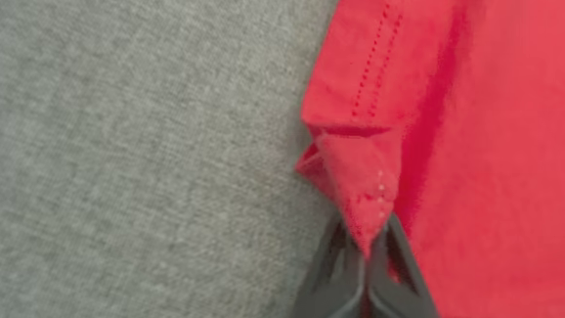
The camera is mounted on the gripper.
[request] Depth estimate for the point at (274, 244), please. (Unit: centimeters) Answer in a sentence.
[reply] Seen from the camera, the point at (274, 244) lies at a depth of 9.6 centimeters.
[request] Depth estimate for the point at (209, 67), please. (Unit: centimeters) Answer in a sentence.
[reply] Seen from the camera, the point at (209, 67) lies at a depth of 10.7 centimeters.
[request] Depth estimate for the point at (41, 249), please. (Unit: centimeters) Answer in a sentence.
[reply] Seen from the camera, the point at (41, 249) lies at a depth of 8.4 centimeters.
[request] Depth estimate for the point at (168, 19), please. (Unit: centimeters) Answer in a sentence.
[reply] Seen from the camera, the point at (168, 19) lies at a depth of 10.8 centimeters.
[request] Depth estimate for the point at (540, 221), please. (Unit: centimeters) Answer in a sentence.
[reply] Seen from the camera, the point at (540, 221) lies at a depth of 12.0 centimeters.
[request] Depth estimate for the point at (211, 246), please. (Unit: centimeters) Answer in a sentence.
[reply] Seen from the camera, the point at (211, 246) lies at a depth of 9.2 centimeters.
